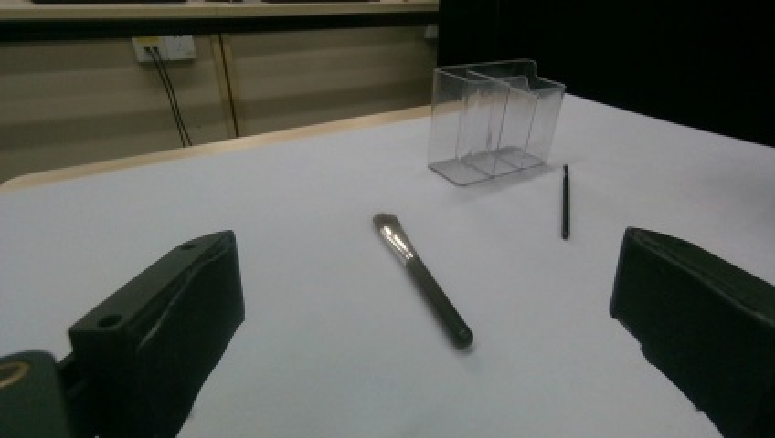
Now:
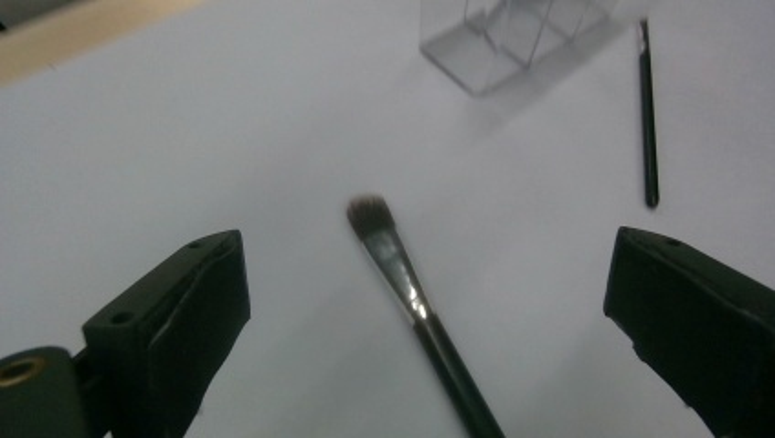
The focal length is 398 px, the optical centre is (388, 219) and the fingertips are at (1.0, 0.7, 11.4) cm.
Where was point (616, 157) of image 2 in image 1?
[545, 219]
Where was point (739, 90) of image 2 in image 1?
[625, 198]
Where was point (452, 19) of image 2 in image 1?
[448, 156]
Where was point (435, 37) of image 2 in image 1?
[438, 162]
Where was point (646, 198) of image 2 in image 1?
[563, 236]
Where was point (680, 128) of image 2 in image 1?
[587, 210]
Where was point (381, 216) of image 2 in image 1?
[392, 219]
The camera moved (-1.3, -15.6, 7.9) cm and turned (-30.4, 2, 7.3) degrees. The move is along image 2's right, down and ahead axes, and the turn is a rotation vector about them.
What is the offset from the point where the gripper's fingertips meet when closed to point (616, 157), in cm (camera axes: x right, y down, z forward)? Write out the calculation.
Same point in image 1: (545, 219)
Lens distortion: small
Corrected for the turn = (545, 219) rotated by (30.4, -2, -7.3) degrees = (538, -37)
Parallax in y = -37 - 157 = -194 px
Pixels from centre = -37 - 219 = -256 px
Depth = (focal length × move down - pixels from centre × move ahead) / parallax = (398 × (-15.6) - (-256) × 7.9) / (-194) = (-6208.8 - (-2022.4)) / (-194) = -4186.4 / (-194) = 21.6 cm
Right of the camera = (x - centre x) × depth / focal length = (616 - 388) × 21.6 / 398 = 12.4 cm
Down from the camera = (y - centre y) × depth / focal length = (157 - 219) × 21.6 / 398 = -3.4 cm
From the fingertips = (right, down, depth) - fingertips = (12.4, -3.4, 21.6) - (1.0, 0.7, 11.4) = (11.4, -4.1, 10.2) cm
Between the fingers? no
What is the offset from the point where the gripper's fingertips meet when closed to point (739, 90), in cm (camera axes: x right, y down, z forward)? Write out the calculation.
Same point in image 1: (625, 198)
Lens distortion: small
Corrected for the turn = (625, 198) rotated by (30.4, -2, -7.3) degrees = (635, -79)
Parallax in y = -79 - 90 = -169 px
Pixels from centre = -79 - 219 = -298 px
Depth = (focal length × move down - pixels from centre × move ahead) / parallax = (398 × (-15.6) - (-298) × 7.9) / (-169) = (-6208.8 - (-2354.2)) / (-169) = -3854.6 / (-169) = 22.8 cm
Right of the camera ≈ 20.3 cm
Down from the camera ≈ -7.5 cm
From the fingertips = (right, down, depth) - fingertips = (20.3, -7.5, 22.8) - (1.0, 0.7, 11.4) = (19.3, -8.2, 11.4) cm
Between the fingers? no
